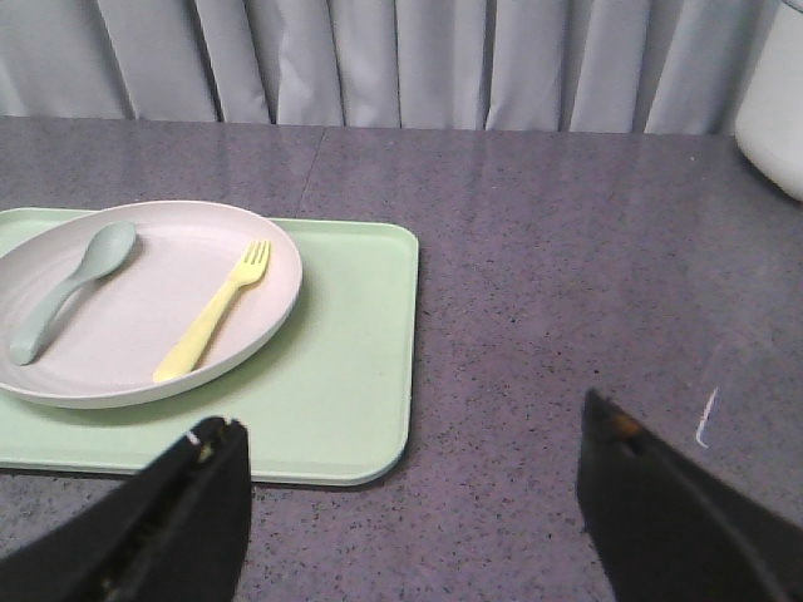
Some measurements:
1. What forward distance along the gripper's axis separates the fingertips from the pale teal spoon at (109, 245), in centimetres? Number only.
37.4
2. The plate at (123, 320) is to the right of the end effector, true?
no
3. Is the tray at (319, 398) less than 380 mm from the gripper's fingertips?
yes
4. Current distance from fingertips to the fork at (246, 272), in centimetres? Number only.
38.4
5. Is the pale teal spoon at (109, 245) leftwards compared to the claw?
yes
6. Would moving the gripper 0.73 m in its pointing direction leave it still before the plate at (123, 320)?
no
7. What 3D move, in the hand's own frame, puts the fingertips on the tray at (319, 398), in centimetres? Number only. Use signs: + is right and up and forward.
[-5.4, -13.0, 23.9]
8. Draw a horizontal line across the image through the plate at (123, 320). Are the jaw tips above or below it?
below
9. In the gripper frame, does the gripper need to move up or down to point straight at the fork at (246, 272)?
down
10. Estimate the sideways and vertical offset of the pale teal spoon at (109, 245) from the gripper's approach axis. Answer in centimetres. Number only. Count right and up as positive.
[-23.4, -7.2]
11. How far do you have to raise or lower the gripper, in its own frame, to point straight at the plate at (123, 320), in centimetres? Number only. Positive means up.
-10.7
